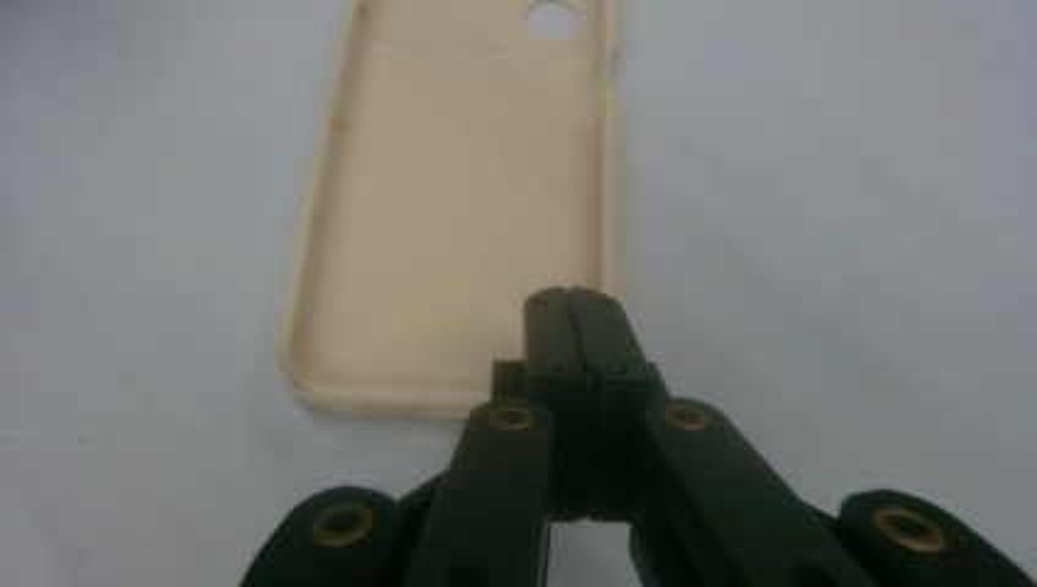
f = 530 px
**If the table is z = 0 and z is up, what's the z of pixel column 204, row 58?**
0.0 in

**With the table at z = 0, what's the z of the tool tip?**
1.0 in

